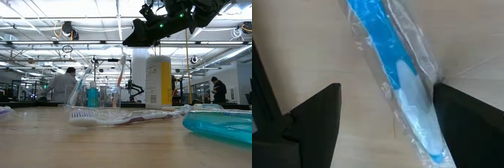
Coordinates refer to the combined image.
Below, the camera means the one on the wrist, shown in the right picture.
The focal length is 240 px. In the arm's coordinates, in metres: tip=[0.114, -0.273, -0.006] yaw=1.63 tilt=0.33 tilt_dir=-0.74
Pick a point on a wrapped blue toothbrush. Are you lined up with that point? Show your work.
Wrapped blue toothbrush: pixel (373, 40)
Where the gripper would land: (388, 86)
Error right in the image ≈ -0.007 m
Error up in the image ≈ 0.023 m
Image right, in the arm's axes = (cos(yaw), sin(yaw)) = (cos(1.63), sin(1.63)) = (-0.059, 0.998)
Image up, in the arm's axes = (-sin(yaw), cos(yaw)) = (-0.998, -0.059)
Move = error right × image right + error up × image up = -0.007 × (-0.059, 0.998) + 0.023 × (-0.998, -0.059) = (-0.023, -0.008) m
New position = tip + move = (0.114, -0.273) + (-0.023, -0.008) = (0.091, -0.281) m
Length of the move = √((-0.023)² + (-0.008)²) = 0.024 m
Lined up (within 0.02 m)? 0.024 ≥ 0.02, so no
